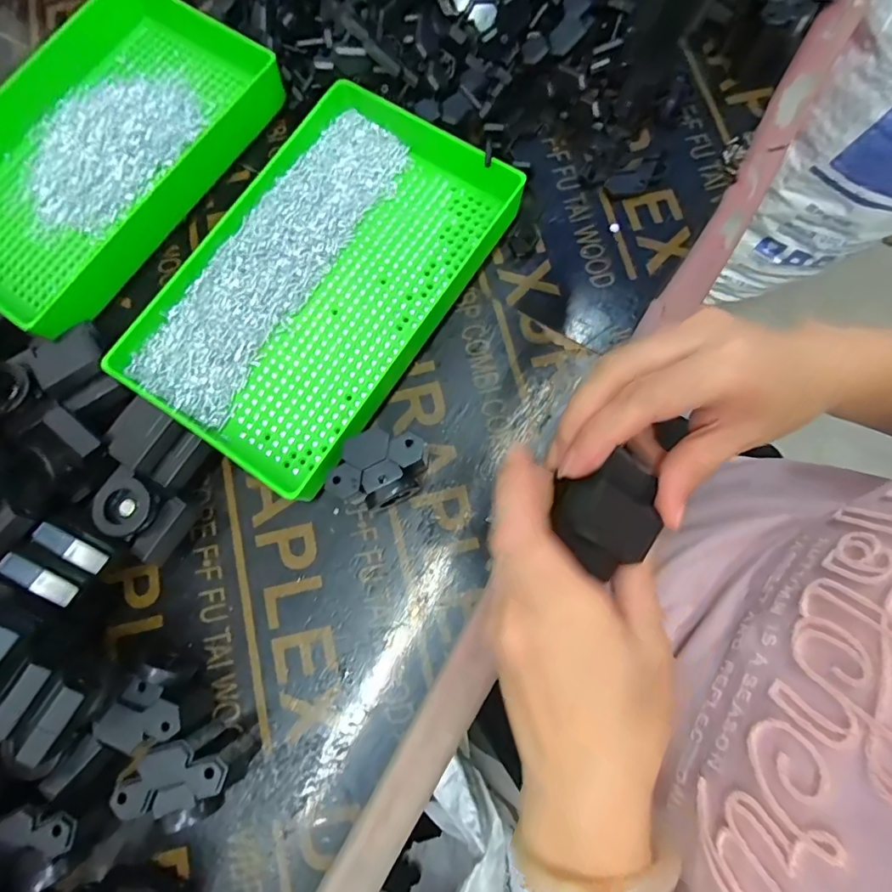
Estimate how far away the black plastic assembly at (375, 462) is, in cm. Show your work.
Edges: (332, 469), (425, 468)
Actual size ~ 5.4 cm
Apparent size = sqrt((425 - 332)**2 + (469 - 468)**2) = 93 px
Focal length ~ 490 px
Distance from the camera = focal length * actual size / apparent size = 490 * 5.4 / 93 = 28.5 cm
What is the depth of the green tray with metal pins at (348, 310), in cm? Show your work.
Edges: (431, 126), (203, 440)
Actual size ~ 25.1 cm
Apparent size = sqrt((431 - 203)**2 + (440 - 126)**2) = 388 px
Distance from the camera = focal length * actual size / apparent size = 490 * 25.1 / 388 = 31.7 cm
